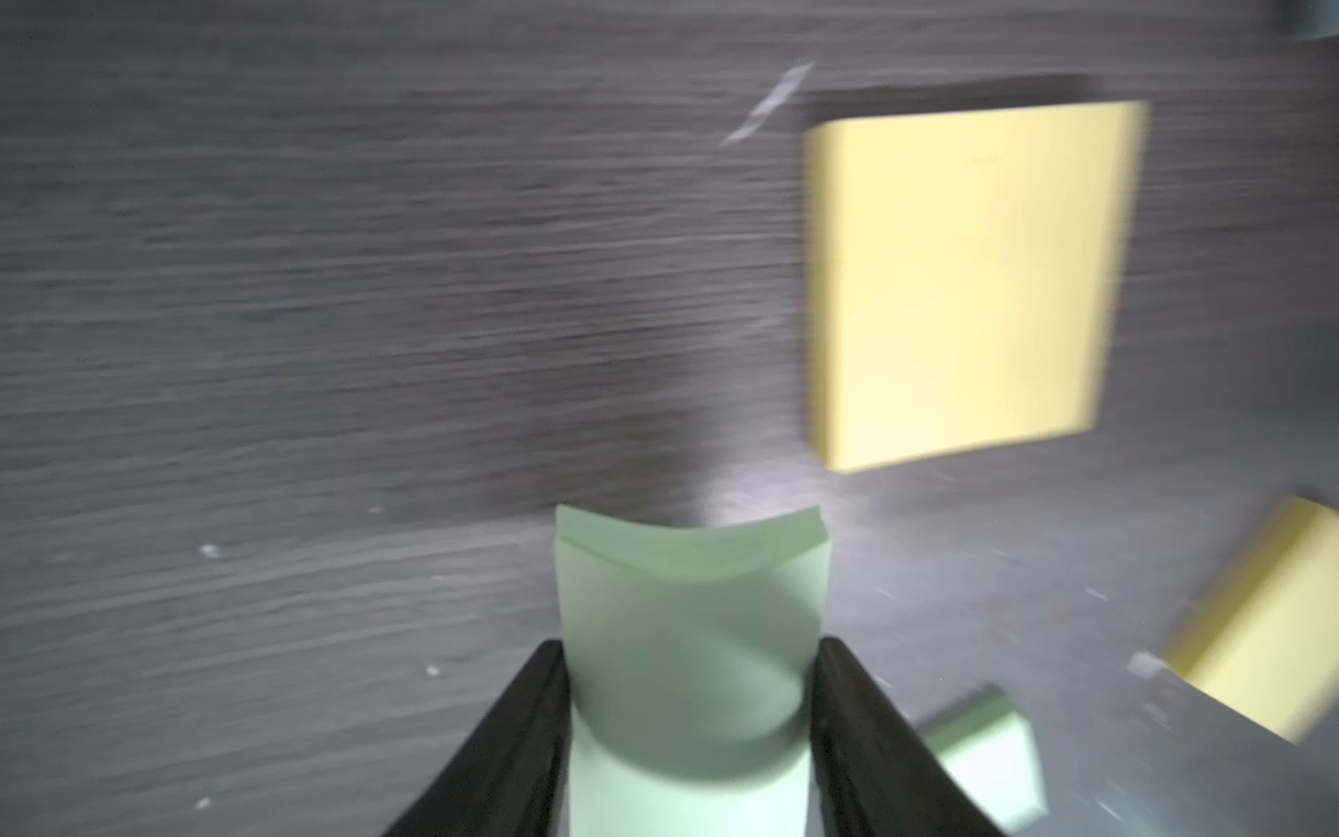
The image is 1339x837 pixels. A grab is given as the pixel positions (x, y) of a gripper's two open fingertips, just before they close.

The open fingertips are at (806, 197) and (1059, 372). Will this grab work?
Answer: No

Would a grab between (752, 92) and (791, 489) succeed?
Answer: No

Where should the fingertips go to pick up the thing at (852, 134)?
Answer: [[944, 465], [950, 80]]

